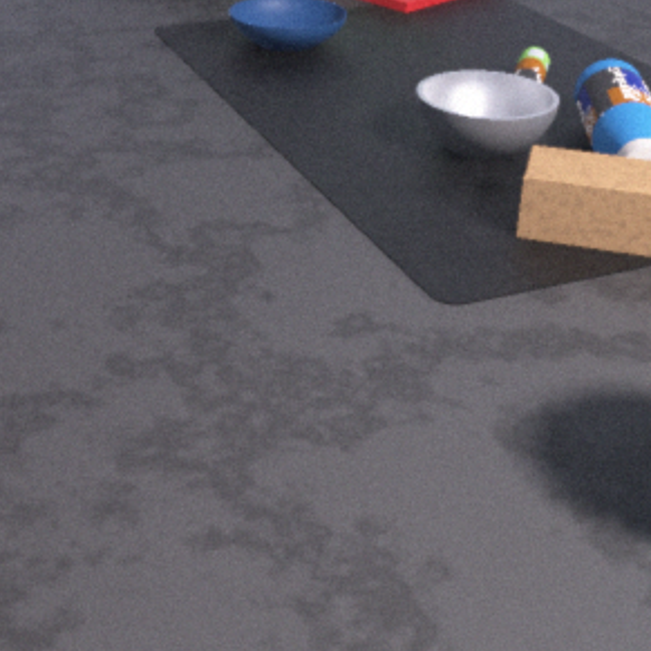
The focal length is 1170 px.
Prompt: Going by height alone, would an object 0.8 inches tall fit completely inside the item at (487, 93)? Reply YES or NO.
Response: YES

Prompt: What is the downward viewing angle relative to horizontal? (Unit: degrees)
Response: About 31°

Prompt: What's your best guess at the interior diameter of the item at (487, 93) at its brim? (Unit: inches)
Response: About 3.1 inches

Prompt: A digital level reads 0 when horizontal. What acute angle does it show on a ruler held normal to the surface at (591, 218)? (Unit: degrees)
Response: About 0°

